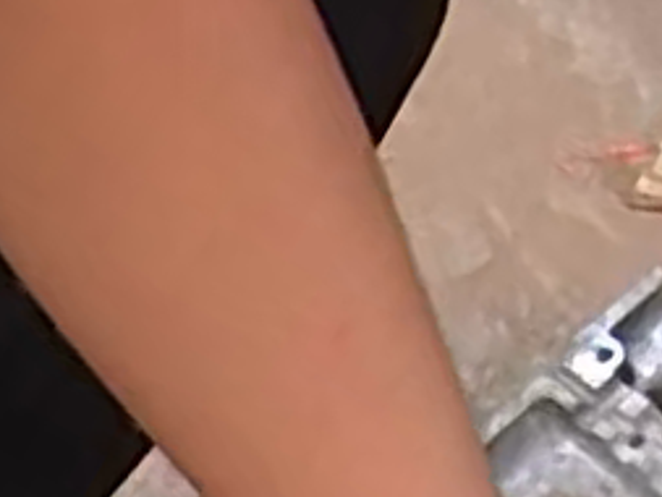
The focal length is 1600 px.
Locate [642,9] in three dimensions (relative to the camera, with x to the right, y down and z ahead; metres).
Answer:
(0.222, -0.171, 1.127)

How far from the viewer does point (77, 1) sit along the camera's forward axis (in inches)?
12.90

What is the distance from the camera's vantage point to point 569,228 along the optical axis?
99.5 centimetres

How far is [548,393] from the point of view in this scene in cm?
82.2

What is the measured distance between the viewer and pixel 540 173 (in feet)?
3.368

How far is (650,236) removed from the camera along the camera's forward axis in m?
0.985

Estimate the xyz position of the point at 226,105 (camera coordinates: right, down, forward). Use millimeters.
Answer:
(-22, -30, 344)

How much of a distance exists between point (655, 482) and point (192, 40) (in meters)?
0.498

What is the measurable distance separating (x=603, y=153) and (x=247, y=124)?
2.351 ft

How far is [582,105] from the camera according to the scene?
1068 millimetres

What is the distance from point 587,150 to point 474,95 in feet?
0.304

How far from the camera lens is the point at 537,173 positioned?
40.39 inches

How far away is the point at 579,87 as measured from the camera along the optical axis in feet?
3.558

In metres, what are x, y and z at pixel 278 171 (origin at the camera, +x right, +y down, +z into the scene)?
(-0.011, -0.017, 0.355)

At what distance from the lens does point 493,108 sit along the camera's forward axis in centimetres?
107.2
